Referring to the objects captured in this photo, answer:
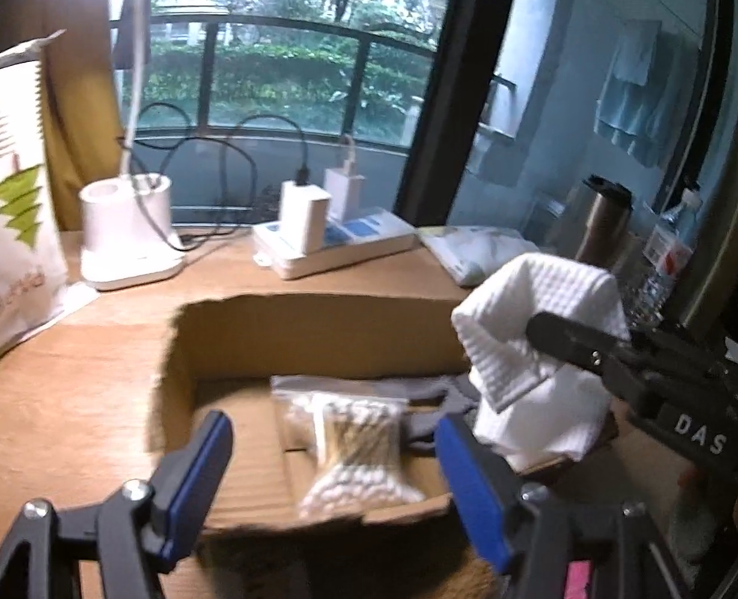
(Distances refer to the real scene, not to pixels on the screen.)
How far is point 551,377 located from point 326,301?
139 mm

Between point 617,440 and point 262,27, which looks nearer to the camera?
point 617,440

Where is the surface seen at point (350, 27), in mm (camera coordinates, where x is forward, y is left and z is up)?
(419, 14, 389)

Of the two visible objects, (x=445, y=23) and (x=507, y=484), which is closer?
(x=507, y=484)

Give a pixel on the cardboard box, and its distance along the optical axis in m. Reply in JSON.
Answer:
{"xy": [310, 323], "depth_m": 0.228}

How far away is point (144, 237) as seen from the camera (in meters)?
0.299

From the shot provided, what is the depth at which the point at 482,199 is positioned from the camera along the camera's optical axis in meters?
2.093

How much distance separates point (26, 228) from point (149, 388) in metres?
0.150

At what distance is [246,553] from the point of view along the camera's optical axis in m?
0.129

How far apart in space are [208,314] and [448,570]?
18.6 centimetres

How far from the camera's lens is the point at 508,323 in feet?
0.530

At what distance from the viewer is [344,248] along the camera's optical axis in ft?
1.241

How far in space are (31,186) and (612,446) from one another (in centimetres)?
51.8

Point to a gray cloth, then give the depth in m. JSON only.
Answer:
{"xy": [430, 395], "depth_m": 0.257}

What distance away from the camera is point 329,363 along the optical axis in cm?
24.8

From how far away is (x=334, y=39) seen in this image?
425 mm

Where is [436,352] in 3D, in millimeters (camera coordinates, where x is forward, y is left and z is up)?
(273, -51, -39)

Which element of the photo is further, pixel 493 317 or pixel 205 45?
pixel 205 45

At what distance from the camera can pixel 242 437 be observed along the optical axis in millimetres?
199
